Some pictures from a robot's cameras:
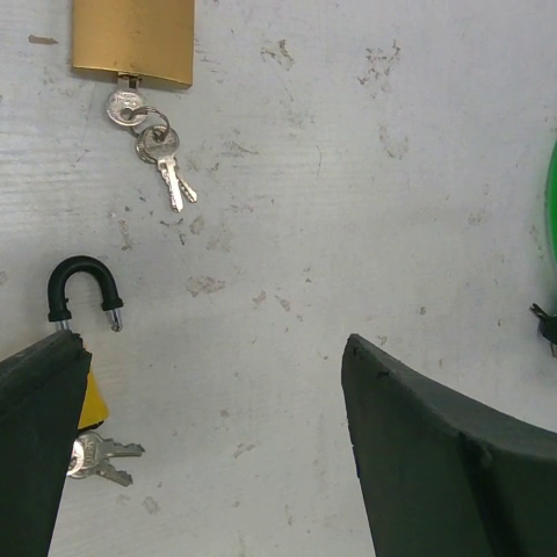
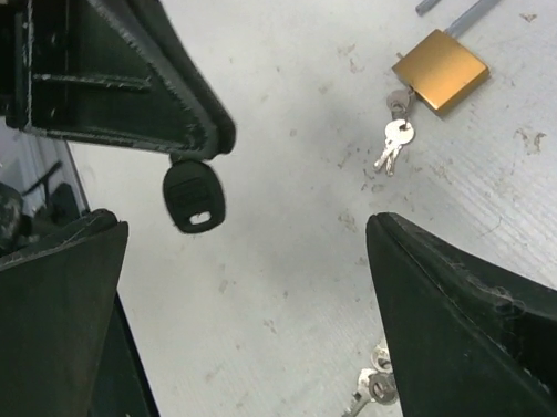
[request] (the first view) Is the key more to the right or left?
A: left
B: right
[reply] A
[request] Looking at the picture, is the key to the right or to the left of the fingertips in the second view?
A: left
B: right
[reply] B
